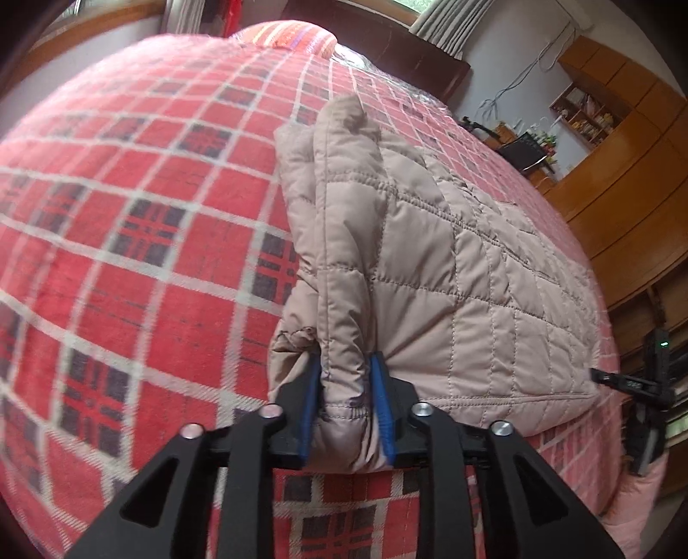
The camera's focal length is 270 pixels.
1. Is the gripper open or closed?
The near gripper is partly open, with fabric between its fingers.
2. How much farther than the red plaid cover @ [128, 214] is the spot at pixel [402, 77] from the camera? Roughly is fine. Reply in plain English.
Depth-wise, the spot at pixel [402, 77] exceeds the red plaid cover @ [128, 214] by 1673 millimetres.
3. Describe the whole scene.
A beige quilted item, folded over, lies on a bed with a red plaid cover, and a gripper with blue-lined fingers is at its near edge. A striped pillow and a dark headboard are at the far end of the bed. Wooden cabinets stand on the right, and another dark gripper is near the far side of the quilted item.
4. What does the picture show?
A gripper is at the edge of a beige quilted item lying on a red plaid bed.
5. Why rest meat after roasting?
Resting helps the meat keep its juices when it is cut.
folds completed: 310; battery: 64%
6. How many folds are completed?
310 folds are completed.
